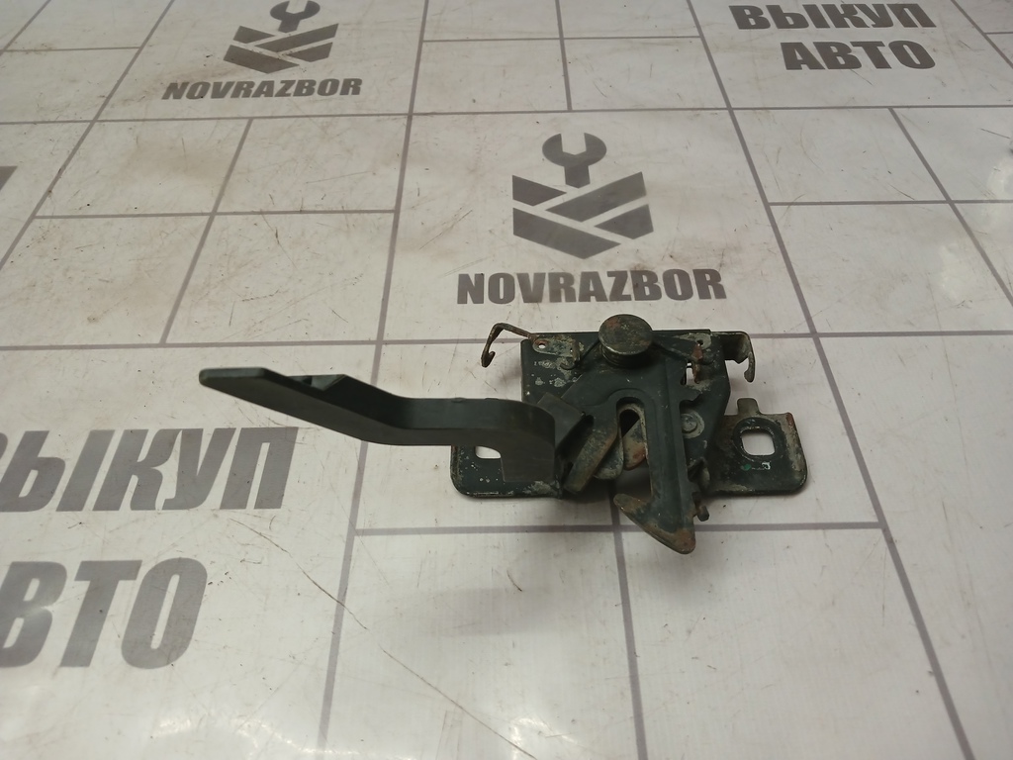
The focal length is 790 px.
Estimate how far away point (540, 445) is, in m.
0.26
